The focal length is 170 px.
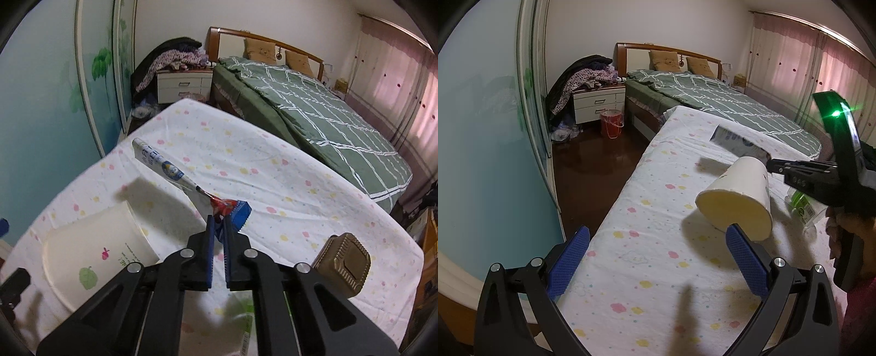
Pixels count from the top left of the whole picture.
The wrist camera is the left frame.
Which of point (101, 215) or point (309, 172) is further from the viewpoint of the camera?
point (309, 172)

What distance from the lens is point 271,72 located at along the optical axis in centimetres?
148.5

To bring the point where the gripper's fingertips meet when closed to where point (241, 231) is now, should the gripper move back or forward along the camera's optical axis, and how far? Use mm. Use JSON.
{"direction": "forward", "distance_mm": 29}

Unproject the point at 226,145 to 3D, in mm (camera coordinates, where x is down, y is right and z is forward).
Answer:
(-45, 13, 226)

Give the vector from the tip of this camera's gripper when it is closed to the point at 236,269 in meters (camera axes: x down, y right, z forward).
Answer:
(0.006, 0.008, -0.058)

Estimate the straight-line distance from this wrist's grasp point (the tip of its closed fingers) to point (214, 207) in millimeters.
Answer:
15

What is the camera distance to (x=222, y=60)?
1.59 metres

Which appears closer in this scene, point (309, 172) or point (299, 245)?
point (299, 245)

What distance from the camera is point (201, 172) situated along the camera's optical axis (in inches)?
7.90

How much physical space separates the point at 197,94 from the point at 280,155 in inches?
66.89

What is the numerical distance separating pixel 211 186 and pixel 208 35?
2.10m

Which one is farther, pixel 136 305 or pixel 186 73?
pixel 186 73

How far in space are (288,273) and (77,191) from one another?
0.751 feet

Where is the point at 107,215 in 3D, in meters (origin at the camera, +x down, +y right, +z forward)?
(0.025, -0.076, 0.097)

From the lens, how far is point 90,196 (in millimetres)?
156

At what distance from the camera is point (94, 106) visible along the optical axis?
684 millimetres

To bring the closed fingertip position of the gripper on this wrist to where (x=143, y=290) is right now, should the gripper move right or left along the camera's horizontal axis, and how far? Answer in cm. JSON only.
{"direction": "left", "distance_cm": 3.5}

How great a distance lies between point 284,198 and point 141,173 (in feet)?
0.58

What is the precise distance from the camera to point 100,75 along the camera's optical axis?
70.6 cm

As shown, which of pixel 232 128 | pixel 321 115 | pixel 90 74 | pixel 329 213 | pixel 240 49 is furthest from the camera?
pixel 240 49

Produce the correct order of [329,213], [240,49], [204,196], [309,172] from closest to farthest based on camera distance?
[204,196] → [329,213] → [309,172] → [240,49]

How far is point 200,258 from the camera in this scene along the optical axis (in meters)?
0.08

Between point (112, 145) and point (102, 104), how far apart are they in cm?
34.7

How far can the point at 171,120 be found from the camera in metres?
0.25

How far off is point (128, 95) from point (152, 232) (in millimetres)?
1841

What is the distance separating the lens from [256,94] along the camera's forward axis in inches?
40.69

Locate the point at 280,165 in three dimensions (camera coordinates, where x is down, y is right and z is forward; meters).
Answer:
(-0.018, 0.082, 0.210)
